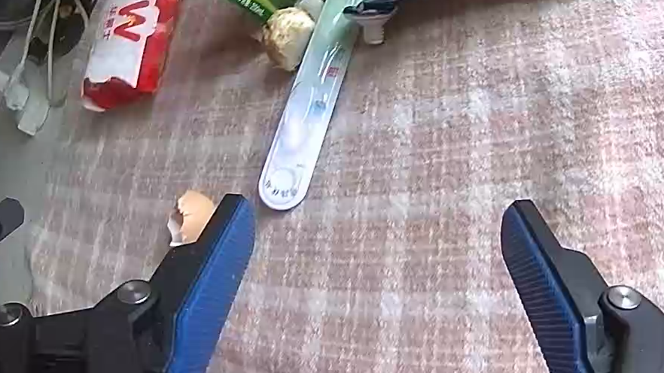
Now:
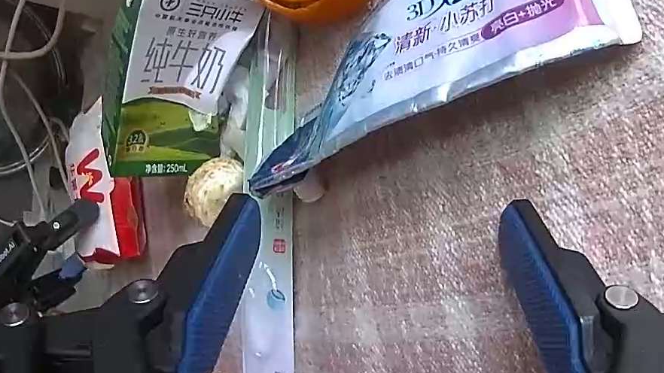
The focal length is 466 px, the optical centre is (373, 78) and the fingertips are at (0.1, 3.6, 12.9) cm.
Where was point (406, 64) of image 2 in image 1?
out of view
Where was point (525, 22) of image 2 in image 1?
out of view
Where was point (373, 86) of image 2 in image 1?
out of view
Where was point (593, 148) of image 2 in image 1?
[573, 18]
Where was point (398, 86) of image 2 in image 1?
out of view
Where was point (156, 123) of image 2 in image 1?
out of view
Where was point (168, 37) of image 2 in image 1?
out of view
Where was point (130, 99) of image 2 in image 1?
out of view
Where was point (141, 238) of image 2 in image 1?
[158, 81]
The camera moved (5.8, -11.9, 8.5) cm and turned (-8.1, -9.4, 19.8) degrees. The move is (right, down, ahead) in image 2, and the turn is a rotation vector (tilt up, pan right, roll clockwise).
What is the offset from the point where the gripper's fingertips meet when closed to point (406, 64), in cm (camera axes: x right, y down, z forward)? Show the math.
Match in image 1: out of view, so can't triangulate
Depth by eye ≈ 13.5 cm
Right of the camera = (x - centre x) · depth / focal length = (406 - 373) · 13.5 / 466 = 1.0 cm
Down from the camera = (y - centre y) · depth / focal length = (64 - 78) · 13.5 / 466 = -0.4 cm
From the fingertips = (right, down, depth) - fingertips = (1.0, -0.4, 13.5) - (0.1, 3.6, 12.9) = (0.9, -4.0, 0.6) cm
Between the fingers? no
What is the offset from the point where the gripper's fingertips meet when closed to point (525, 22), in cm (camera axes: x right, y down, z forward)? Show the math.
Match in image 1: out of view, so can't triangulate
Depth by eye ≈ 11.8 cm
Right of the camera ≈ 4.0 cm
Down from the camera ≈ -1.5 cm
From the fingertips = (right, down, depth) - fingertips = (4.0, -1.5, 11.8) - (0.1, 3.6, 12.9) = (3.9, -5.1, -1.1) cm
Between the fingers? no
